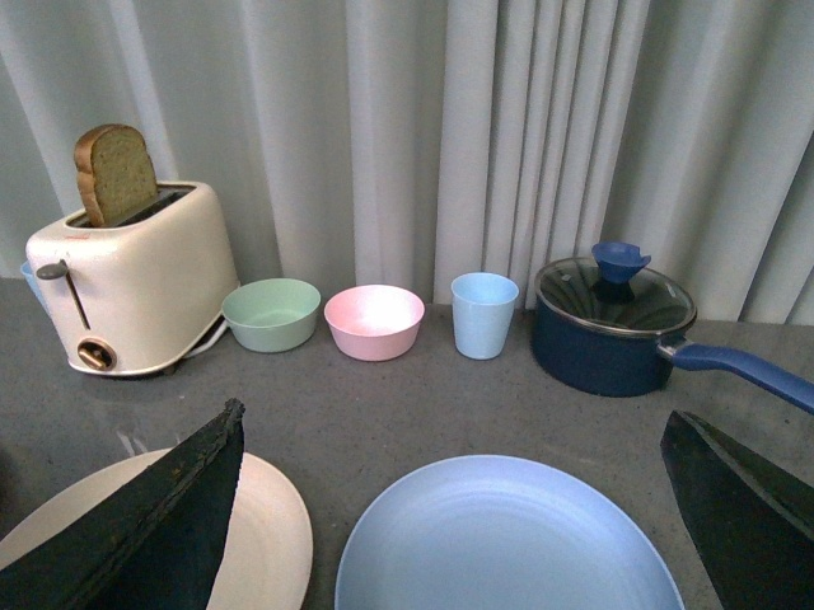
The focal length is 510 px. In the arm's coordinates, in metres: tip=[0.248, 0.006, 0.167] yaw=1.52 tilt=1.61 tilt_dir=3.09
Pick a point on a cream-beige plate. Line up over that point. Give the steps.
Cream-beige plate: at (274, 535)
Spot straight below the gripper: below the picture
Offset right in the picture ≈ -0.113 m
Offset up in the picture ≈ 0.172 m
Picture right, in the arm's axes = (cos(yaw), sin(yaw)) = (cos(1.52), sin(1.52)) = (0.051, 0.999)
Picture up, in the arm's axes = (-sin(yaw), cos(yaw)) = (-0.999, 0.051)
Move = offset right × picture right + offset up × picture up = -0.113 × (0.051, 0.999) + 0.172 × (-0.999, 0.051) = (-0.178, -0.104) m
Goal = tip + move = (0.248, 0.006) + (-0.178, -0.104) = (0.070, -0.098) m
Distance to move = √((-0.178)² + (-0.104)²) = 0.206 m
Lined up before the move (within 0.02 m)? 0.206 ≥ 0.02, so no
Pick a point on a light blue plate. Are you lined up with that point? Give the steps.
Light blue plate: at (509, 540)
Spot straight below the gripper: below the picture
Offset right in the picture ≈ 0.062 m
Offset up in the picture ≈ 0.177 m
Picture right, in the arm's axes = (cos(yaw), sin(yaw)) = (cos(1.52), sin(1.52)) = (0.051, 0.999)
Picture up, in the arm's axes = (-sin(yaw), cos(yaw)) = (-0.999, 0.051)
Move = offset right × picture right + offset up × picture up = 0.062 × (0.051, 0.999) + 0.177 × (-0.999, 0.051) = (-0.174, 0.071) m
Goal = tip + move = (0.248, 0.006) + (-0.174, 0.071) = (0.074, 0.077) m
Distance to move = √((-0.174)² + 0.071²) = 0.188 m
Lined up (within 0.02 m)? 0.188 ≥ 0.02, so no
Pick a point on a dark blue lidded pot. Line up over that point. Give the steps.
Dark blue lidded pot: at (617, 324)
Spot straight below the gripper: below the picture
Offset right in the picture ≈ 0.191 m
Offset up in the picture ≈ 0.351 m
Picture right, in the arm's axes = (cos(yaw), sin(yaw)) = (cos(1.52), sin(1.52)) = (0.051, 0.999)
Picture up, in the arm's axes = (-sin(yaw), cos(yaw)) = (-0.999, 0.051)
Move = offset right × picture right + offset up × picture up = 0.191 × (0.051, 0.999) + 0.351 × (-0.999, 0.051) = (-0.341, 0.209) m
Goal = tip + move = (0.248, 0.006) + (-0.341, 0.209) = (-0.093, 0.215) m
Distance to move = √((-0.341)² + 0.209²) = 0.400 m
Lined up before the move (within 0.02 m)? 0.400 ≥ 0.02, so no
